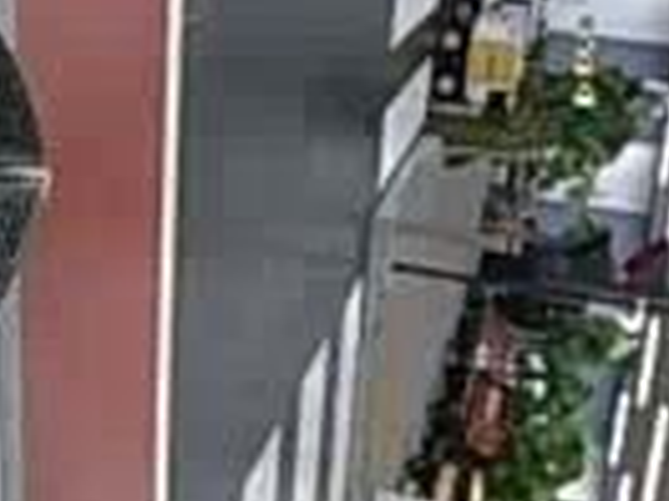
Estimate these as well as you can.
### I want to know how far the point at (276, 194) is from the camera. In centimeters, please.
456.4 centimeters.

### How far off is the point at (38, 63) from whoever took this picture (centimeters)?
Its depth is about 238.6 centimeters.

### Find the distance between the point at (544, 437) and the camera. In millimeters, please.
Roughly 11541 millimeters.

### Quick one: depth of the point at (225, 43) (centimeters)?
That's 362.9 centimeters.

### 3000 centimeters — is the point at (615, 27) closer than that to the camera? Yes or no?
Yes

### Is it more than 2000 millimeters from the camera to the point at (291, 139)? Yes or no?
Yes

